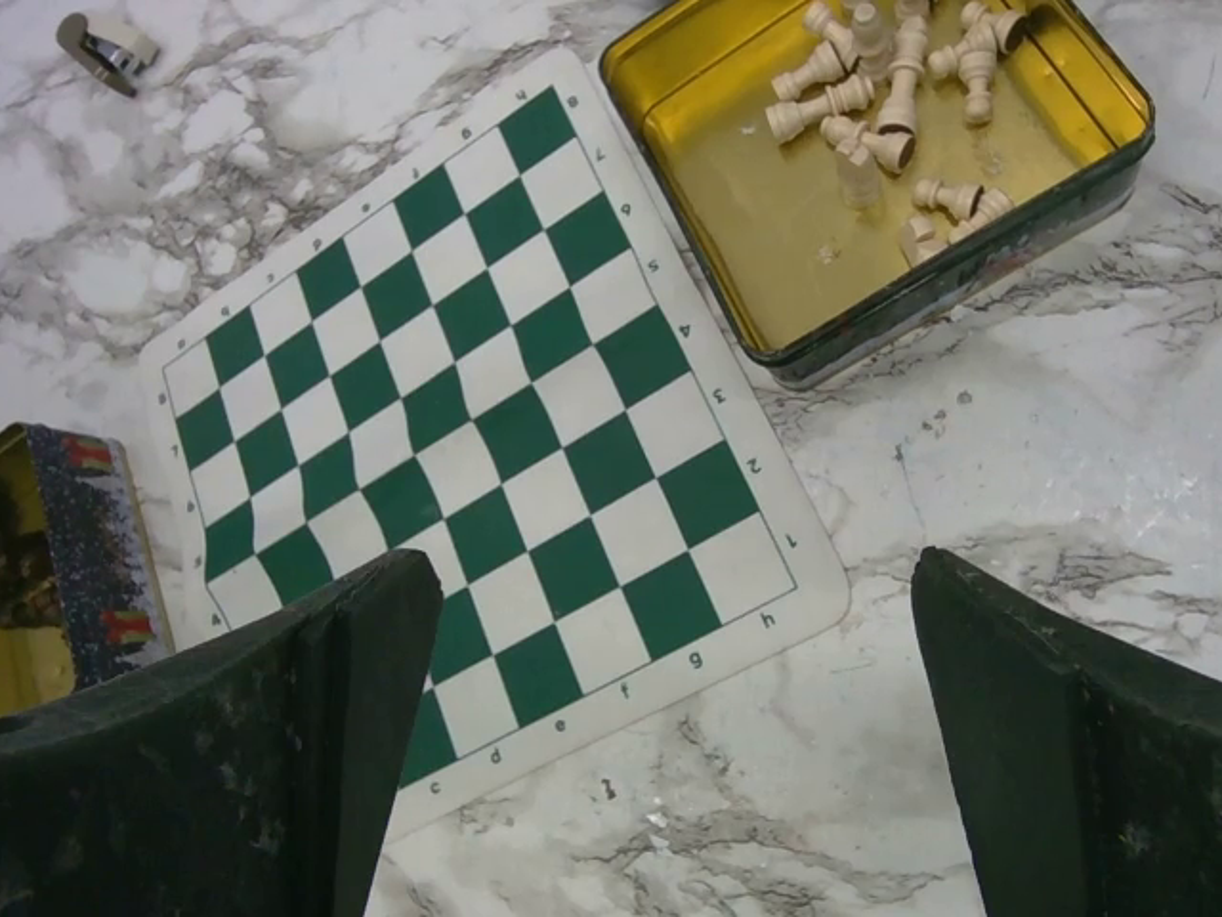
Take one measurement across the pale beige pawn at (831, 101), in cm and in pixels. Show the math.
Actual size ≈ 4.8 cm
Opposite edges: (770, 128), (871, 84)
Apparent size = √((871 - 770)² + (128 - 84)²) = 110 px
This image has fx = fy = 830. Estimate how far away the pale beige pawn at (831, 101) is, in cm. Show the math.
Distance from the camera = focal length · actual size / apparent size = 830 · 4.8 / 110 = 36.2 cm
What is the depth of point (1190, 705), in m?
0.077
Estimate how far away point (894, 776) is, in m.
0.332
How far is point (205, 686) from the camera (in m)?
0.084
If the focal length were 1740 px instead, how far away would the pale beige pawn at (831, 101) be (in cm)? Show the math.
Distance from the camera = focal length · actual size / apparent size = 1740 · 4.8 / 110 = 75.9 cm
